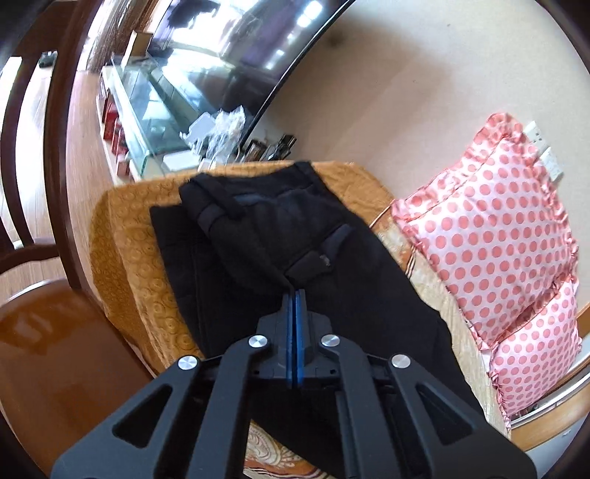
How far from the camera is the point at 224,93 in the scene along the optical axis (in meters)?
0.59

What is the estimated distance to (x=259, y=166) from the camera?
0.850 ft

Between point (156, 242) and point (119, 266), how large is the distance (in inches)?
3.80

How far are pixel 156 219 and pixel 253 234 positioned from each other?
0.07 metres

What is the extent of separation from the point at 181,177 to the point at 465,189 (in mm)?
530

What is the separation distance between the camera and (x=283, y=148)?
66.0 cm

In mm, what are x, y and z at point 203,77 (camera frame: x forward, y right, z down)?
(618, -328, -595)

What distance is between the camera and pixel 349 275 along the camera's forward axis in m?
0.19

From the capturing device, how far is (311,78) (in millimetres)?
579

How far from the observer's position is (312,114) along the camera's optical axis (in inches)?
24.52

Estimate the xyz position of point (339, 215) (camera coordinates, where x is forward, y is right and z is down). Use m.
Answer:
(0.223, 0.045, -0.026)

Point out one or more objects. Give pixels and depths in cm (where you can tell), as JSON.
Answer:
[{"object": "golden-yellow patterned bedspread", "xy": [122, 235], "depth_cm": 12.2}, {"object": "black fabric pants", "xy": [295, 235], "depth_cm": 17.6}, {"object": "glass-topped cabinet", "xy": [147, 107]}, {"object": "dark wooden chair", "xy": [55, 147]}]

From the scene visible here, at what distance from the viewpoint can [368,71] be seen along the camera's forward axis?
1.587ft

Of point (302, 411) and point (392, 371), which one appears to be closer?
point (392, 371)

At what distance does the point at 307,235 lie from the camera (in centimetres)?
18.5

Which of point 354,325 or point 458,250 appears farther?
point 458,250

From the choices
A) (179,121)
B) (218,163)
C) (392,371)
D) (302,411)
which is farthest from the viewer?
(179,121)

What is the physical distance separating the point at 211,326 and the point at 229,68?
75.6 centimetres
